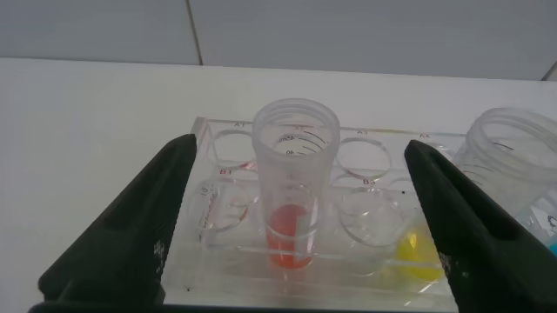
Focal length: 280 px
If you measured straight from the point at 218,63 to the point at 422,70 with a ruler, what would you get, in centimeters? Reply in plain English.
Best guess: 24.1cm.

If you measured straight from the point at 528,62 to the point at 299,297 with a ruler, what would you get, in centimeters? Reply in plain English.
Best guess: 35.1cm.

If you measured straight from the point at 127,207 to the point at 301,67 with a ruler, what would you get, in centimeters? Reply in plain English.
Best guess: 29.3cm.

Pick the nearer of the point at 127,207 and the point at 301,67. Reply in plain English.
The point at 127,207 is the nearer one.

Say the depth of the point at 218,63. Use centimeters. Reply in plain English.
About 34.0cm from the camera.

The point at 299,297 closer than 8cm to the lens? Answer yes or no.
no

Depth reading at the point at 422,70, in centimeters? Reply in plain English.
About 32.6cm from the camera.

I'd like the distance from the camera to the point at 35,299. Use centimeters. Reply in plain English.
Depth: 17.5cm.

